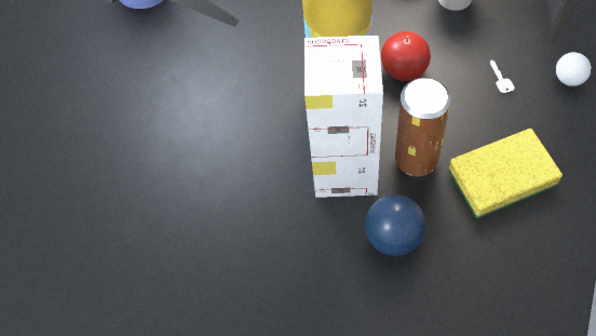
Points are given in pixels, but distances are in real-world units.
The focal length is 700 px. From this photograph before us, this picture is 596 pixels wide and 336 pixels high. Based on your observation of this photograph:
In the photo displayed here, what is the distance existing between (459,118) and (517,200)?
0.131m

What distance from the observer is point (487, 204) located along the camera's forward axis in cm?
78.1

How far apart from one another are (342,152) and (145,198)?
255 millimetres

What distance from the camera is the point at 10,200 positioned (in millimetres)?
859

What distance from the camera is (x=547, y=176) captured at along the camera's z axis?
2.601ft

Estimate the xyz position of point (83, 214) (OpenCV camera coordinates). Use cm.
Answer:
(-24.8, 5.3, 84.3)

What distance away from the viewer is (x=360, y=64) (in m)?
0.662

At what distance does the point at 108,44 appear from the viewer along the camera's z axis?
0.966 meters

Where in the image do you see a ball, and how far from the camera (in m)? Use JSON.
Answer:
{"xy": [573, 69], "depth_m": 0.849}

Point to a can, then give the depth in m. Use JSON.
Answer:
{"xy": [421, 125], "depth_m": 0.733}

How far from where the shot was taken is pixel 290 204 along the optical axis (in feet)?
2.720

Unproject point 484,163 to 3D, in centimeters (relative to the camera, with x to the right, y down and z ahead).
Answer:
(21.7, -0.5, 80.7)

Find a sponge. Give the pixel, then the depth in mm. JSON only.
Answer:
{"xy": [504, 173], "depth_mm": 799}

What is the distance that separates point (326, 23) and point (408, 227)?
0.232 m

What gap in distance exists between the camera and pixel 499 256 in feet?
2.554

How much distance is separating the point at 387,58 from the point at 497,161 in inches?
7.41

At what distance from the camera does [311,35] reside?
2.533ft
